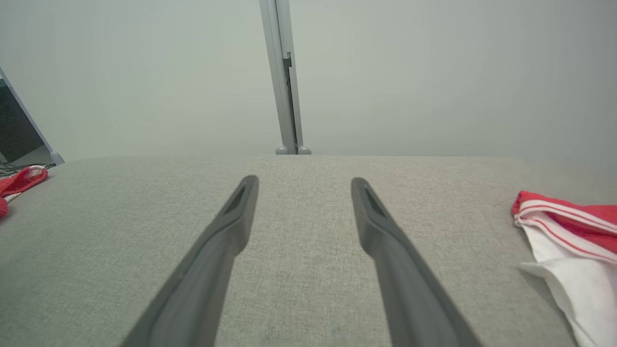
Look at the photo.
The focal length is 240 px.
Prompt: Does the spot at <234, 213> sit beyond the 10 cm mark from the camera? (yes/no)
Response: No.

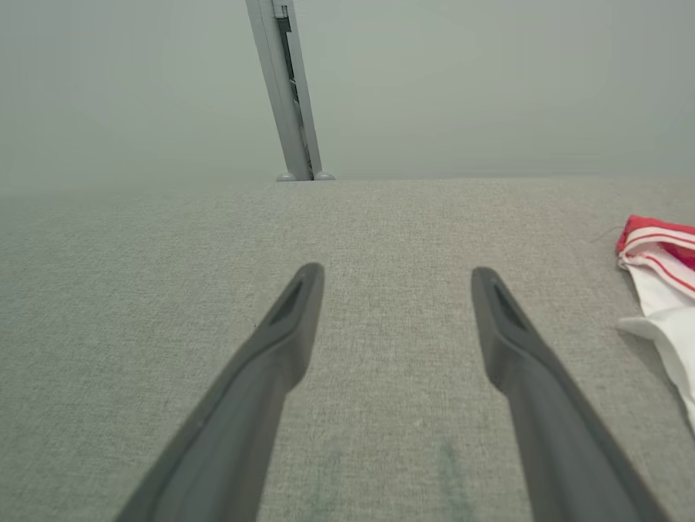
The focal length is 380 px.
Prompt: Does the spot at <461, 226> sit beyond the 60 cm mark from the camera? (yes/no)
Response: No.

